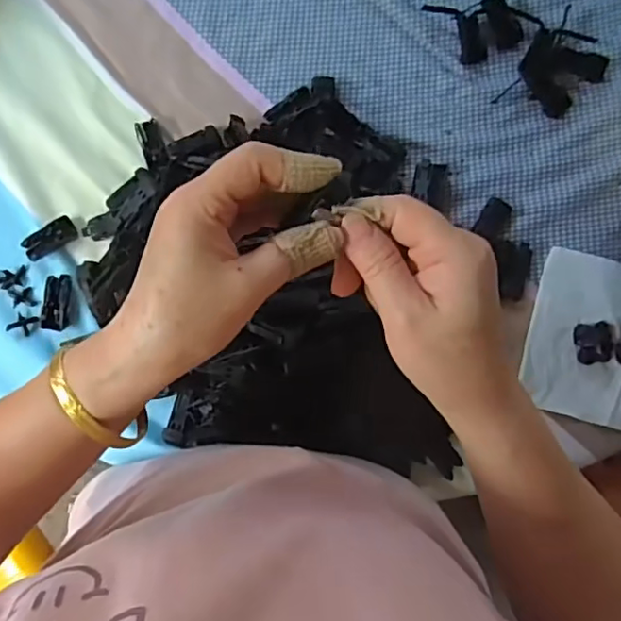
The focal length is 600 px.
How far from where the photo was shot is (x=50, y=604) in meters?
0.206

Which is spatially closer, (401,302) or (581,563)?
(401,302)

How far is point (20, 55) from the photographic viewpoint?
53.3 cm

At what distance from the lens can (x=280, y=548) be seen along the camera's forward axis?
24.1cm

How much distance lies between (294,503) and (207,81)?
1.282 ft

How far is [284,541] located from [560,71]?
18.93 inches

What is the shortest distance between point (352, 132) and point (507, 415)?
327 mm

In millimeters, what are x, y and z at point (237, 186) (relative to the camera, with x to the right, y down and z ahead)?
(-31, -53, 251)

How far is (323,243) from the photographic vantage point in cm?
26.7

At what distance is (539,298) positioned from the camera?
0.521 m

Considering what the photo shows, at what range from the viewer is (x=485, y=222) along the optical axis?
0.529 m

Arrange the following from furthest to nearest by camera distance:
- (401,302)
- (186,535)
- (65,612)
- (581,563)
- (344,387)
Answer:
(344,387), (581,563), (401,302), (186,535), (65,612)

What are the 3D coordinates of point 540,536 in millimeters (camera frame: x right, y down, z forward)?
(115, 113, 309)

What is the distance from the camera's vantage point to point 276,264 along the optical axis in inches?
10.22

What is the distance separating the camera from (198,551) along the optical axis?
23.0cm

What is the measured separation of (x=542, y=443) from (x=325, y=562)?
12.2cm

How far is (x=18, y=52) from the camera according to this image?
1.747ft

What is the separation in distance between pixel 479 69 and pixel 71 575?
506 millimetres

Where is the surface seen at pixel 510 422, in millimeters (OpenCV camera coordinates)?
(90, 50, 277)

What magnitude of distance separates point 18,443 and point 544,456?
0.801 ft

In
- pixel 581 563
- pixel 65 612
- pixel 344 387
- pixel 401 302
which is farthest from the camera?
pixel 344 387

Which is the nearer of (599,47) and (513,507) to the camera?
(513,507)
